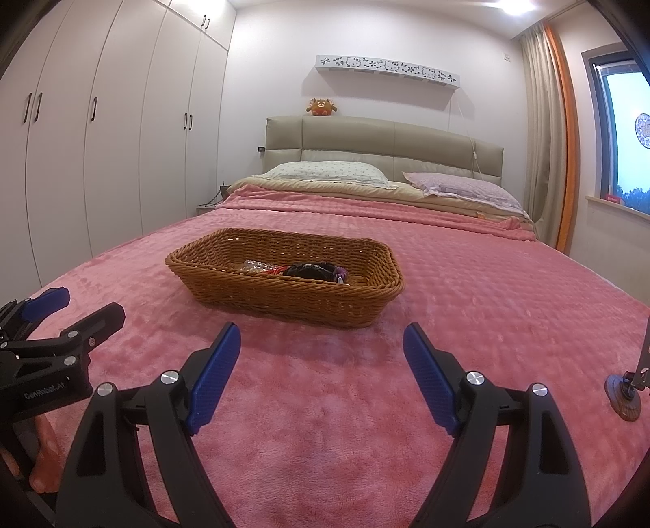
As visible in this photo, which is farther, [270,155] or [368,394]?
[270,155]

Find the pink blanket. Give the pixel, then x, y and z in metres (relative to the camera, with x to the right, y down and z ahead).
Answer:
(325, 427), at (0.001, 0.116, 0.151)

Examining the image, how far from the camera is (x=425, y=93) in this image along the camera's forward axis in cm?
156.4

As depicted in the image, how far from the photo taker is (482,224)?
1.061 meters

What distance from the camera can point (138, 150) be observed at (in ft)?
3.342

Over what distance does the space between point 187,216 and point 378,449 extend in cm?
189.9

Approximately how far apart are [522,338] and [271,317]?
1.060 feet

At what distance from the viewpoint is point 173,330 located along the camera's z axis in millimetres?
234

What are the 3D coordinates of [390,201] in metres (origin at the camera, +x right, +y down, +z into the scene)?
(0.323, -0.302, 1.161)

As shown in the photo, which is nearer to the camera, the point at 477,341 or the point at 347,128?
the point at 477,341

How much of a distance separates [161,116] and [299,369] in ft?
5.529

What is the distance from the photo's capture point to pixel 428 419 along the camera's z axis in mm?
154

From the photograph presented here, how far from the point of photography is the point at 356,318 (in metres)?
0.263

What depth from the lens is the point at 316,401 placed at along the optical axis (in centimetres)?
17.5

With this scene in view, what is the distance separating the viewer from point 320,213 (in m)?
1.003

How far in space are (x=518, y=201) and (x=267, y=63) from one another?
100.39 inches

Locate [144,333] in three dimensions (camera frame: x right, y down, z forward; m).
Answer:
(-0.201, 0.078, 0.219)

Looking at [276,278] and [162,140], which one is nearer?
[276,278]

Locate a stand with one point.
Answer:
(628, 390)
